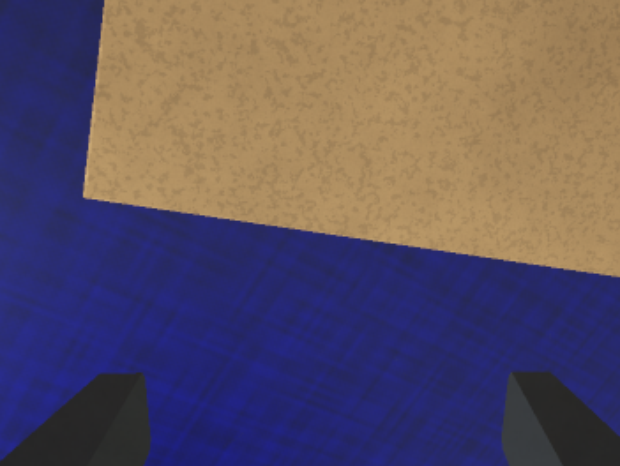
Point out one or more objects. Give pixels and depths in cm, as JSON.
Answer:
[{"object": "box", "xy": [385, 69], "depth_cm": 14.8}]

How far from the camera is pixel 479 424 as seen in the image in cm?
27.0

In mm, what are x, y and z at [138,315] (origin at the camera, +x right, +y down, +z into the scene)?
(-63, 30, 219)

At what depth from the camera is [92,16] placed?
0.579ft

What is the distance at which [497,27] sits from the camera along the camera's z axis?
0.485 ft

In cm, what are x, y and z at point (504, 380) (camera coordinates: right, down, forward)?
(9.1, 6.9, 26.1)

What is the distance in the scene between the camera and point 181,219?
0.679ft

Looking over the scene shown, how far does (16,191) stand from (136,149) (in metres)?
0.070

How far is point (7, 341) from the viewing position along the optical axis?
216 mm

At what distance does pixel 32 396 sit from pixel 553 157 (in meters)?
0.205

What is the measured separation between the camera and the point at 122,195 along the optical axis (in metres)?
0.152

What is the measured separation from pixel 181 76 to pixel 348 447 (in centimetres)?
18.8

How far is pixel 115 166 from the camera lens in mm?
149

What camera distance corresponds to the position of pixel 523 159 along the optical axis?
0.541 ft
